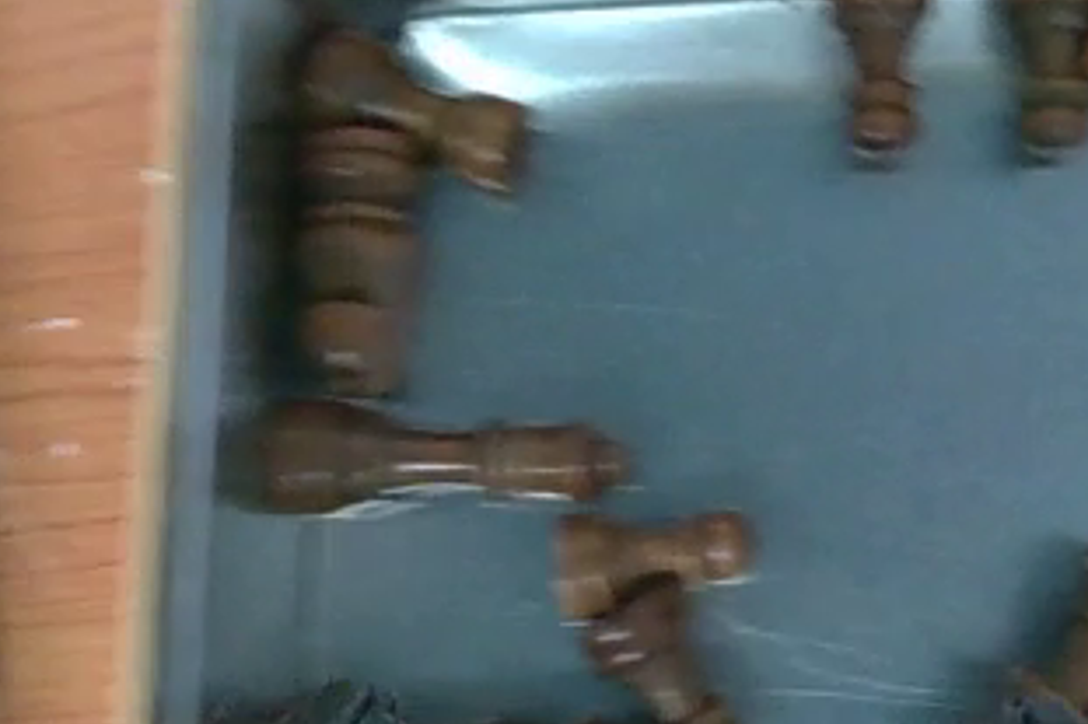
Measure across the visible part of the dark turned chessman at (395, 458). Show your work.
True size ≈ 5.1 cm
Opposite edges: (257, 458), (627, 458)
Apparent size = 627 − 257 = 370 px
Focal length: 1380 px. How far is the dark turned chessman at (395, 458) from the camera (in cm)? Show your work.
Distance from the camera = focal length × true size / apparent size = 1380 × 5.1 / 370 = 19.0 cm
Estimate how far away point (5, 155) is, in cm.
22.7
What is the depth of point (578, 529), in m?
0.188
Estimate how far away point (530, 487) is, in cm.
19.1
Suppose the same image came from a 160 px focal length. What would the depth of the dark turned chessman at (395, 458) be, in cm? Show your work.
Distance from the camera = focal length × true size / apparent size = 160 × 5.1 / 370 = 2.2 cm
